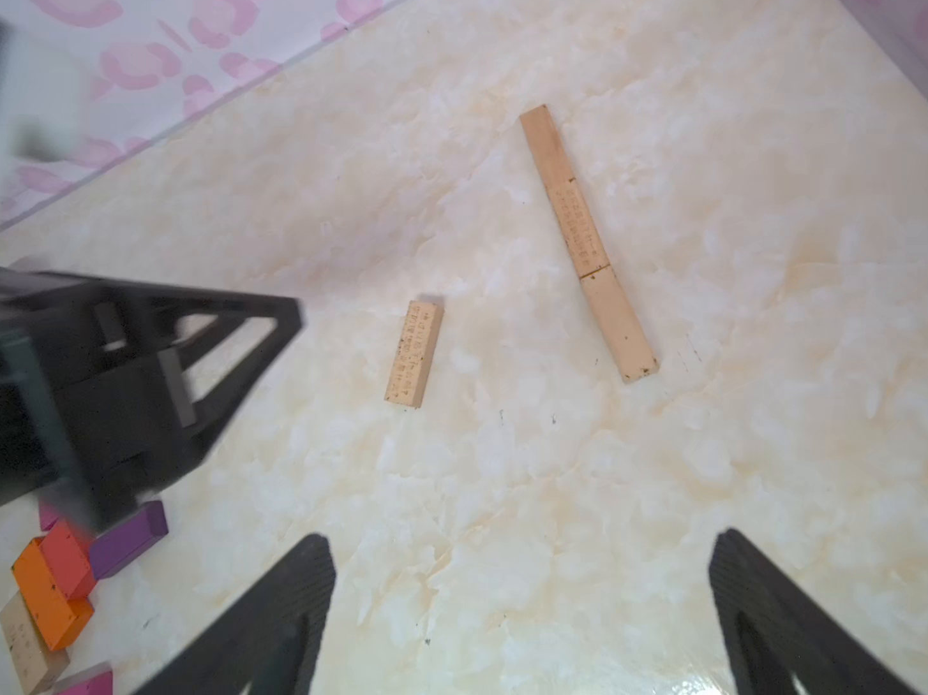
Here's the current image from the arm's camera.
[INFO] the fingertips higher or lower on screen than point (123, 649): higher
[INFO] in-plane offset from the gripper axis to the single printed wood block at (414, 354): left: 7.8 centimeters / down: 8.5 centimeters
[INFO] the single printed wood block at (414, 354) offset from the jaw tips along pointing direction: 21.7 centimeters
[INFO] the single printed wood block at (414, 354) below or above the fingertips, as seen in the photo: above
